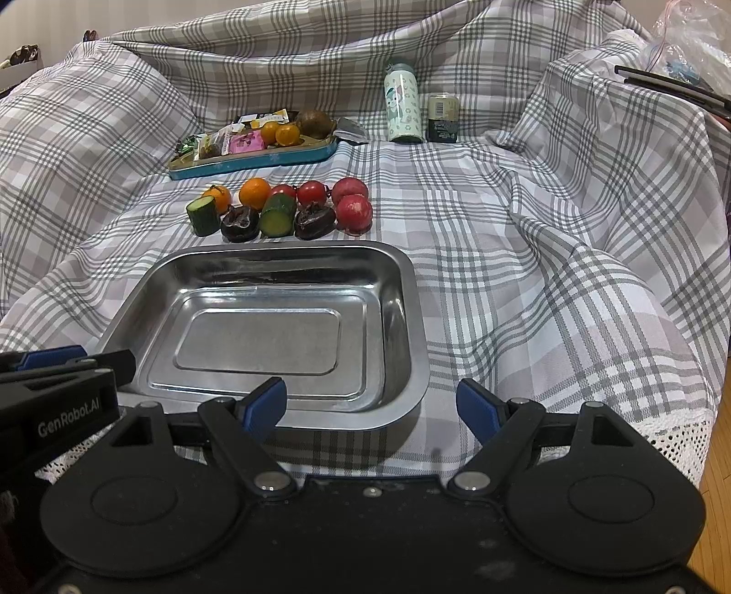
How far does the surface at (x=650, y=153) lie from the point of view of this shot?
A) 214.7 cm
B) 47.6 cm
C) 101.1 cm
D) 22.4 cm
D

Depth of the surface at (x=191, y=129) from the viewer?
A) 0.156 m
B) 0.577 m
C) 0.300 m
B

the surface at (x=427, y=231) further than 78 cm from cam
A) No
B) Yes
A

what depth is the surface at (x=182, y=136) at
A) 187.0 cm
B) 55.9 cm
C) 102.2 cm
B

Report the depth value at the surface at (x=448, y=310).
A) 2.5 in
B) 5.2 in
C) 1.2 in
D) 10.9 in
D

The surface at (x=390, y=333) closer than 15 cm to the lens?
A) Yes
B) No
B

